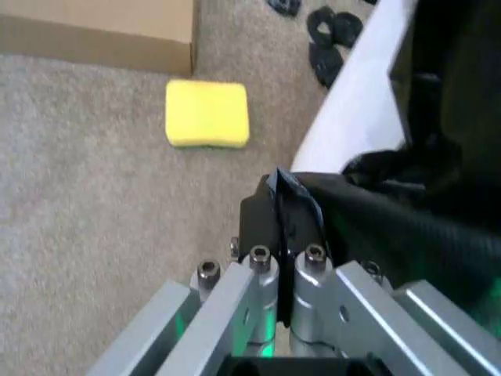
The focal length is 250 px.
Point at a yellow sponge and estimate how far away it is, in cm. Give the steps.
Position in the image: (207, 113)
Endpoints: (165, 112), (248, 114)
Span in pixels = sqrt((248 - 165)^2 + (114 - 112)^2) = 83 px
Actual span ≈ 11.3 cm
Depth = focal length * actual span / span in pixels = 250 * 11.3 / 83 = 34.0 cm
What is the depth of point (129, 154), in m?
0.336
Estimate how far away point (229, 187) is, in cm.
35.3
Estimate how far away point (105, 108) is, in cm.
34.2
